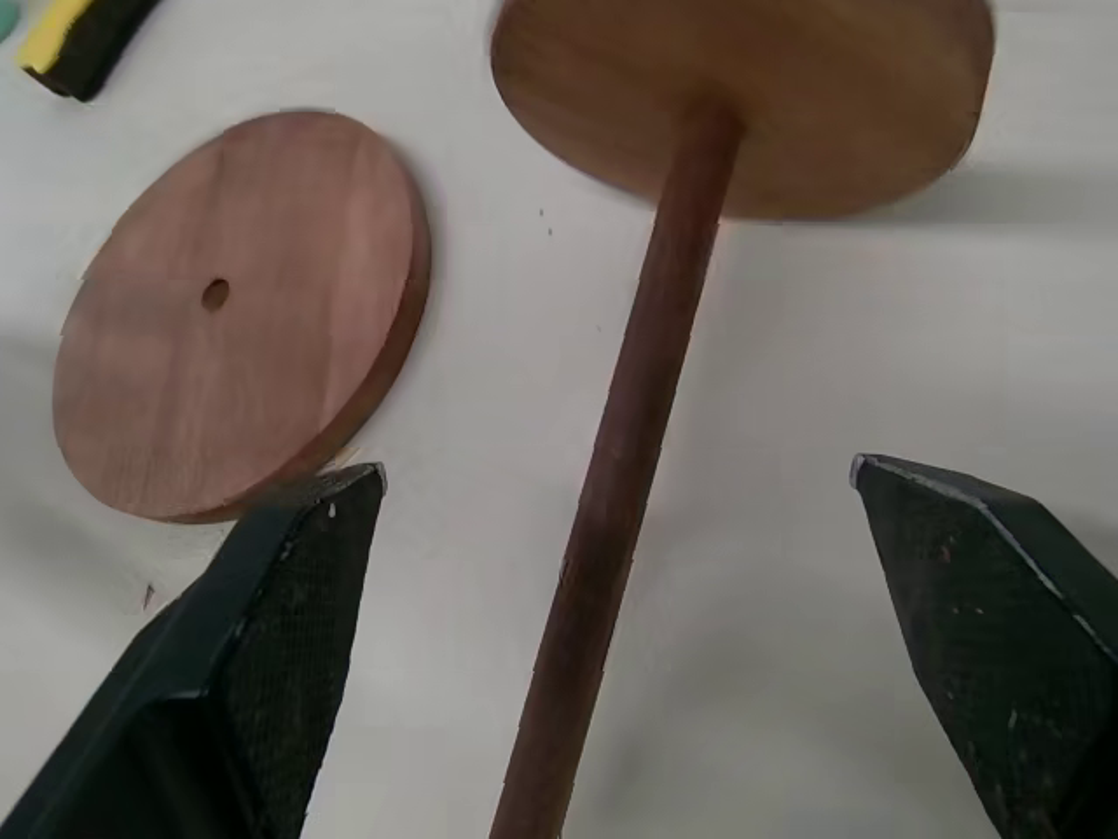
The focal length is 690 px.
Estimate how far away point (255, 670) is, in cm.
6.2
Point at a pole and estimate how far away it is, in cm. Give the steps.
Pixel: (634, 446)
Edges: (589, 468), (650, 484)
Size in the image = sqrt((650 - 589)**2 + (484 - 468)**2) = 63 px
True size ~ 1.1 cm
Distance = focal length * true size / size in the image = 690 * 1.1 / 63 = 12.0 cm
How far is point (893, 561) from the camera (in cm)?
9.2
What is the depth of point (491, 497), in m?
0.17
